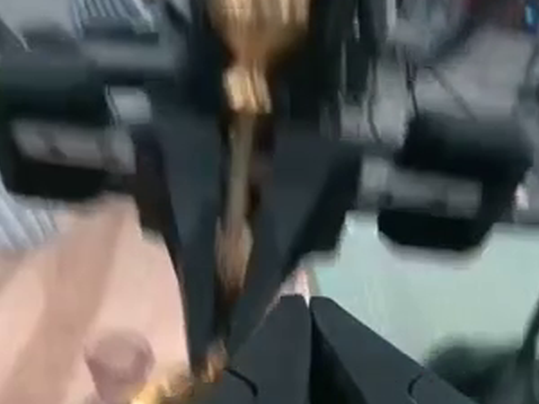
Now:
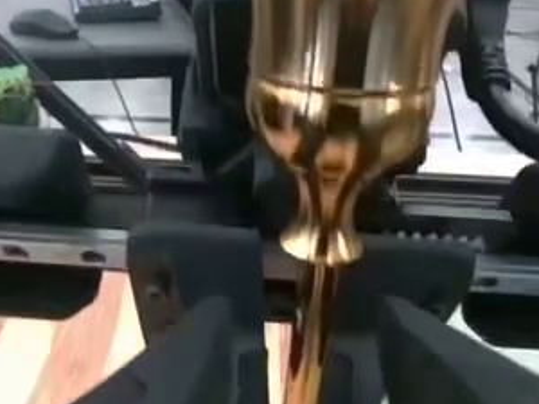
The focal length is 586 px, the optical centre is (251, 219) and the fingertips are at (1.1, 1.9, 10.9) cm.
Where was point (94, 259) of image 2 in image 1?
[110, 161]
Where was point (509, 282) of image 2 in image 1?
[400, 198]
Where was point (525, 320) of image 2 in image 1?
[418, 227]
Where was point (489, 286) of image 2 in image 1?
[389, 202]
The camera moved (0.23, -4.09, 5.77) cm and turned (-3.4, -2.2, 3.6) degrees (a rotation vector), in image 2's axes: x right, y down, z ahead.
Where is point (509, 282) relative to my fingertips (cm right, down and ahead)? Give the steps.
In image 1: (400, 198)
Lens distortion: small
Without the rotation = (400, 198) rotated by (3.4, 2.2, -3.6) degrees = (422, 152)
Disparity in y = 152 − 282 = -130 px
Pixels from centre = 152 − 219 = -67 px
Depth = (focal length × move down − pixels from centre × move ahead) ÷ disparity = (586 × (-4.09) − (-67) × 5.77) ÷ (-130) = (-2396.74 − (-386.59)) ÷ (-130) = -2010.15 ÷ (-130) = 15.5 cm
Right of the camera = (x − centre x) × depth ÷ focal length = (509 − 251) × 15.5 ÷ 586 = 6.8 cm
Down from the camera = (y − centre y) × depth ÷ focal length = (282 − 219) × 15.5 ÷ 586 = 1.7 cm
Offset = (right, down, depth) − fingertips = (6.8, 1.7, 15.5) − (1.1, 1.9, 10.9) = (5.7, -0.2, 4.6) cm
Would closing now pinch that exact spot? no
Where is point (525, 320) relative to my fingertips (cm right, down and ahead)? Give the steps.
In image 1: (418, 227)
Lens distortion: small
Without the rotation = (418, 227) rotated by (3.4, 2.2, -3.6) degrees = (442, 181)
Disparity in y = 181 − 320 = -139 px
Pixels from centre = 181 − 219 = -38 px
Depth = (focal length × move down − pixels from centre × move ahead) ÷ disparity = (586 × (-4.09) − (-38) × 5.77) ÷ (-139) = (-2396.74 − (-219.26)) ÷ (-139) = -2177.48 ÷ (-139) = 15.7 cm
Right of the camera = (x − centre x) × depth ÷ focal length = (525 − 251) × 15.7 ÷ 586 = 7.3 cm
Down from the camera = (y − centre y) × depth ÷ focal length = (320 − 219) × 15.7 ÷ 586 = 2.7 cm
Offset = (right, down, depth) − fingertips = (7.3, 2.7, 15.7) − (1.1, 1.9, 10.9) = (6.2, 0.8, 4.8) cm
Would closing now pinch that exact spot? no
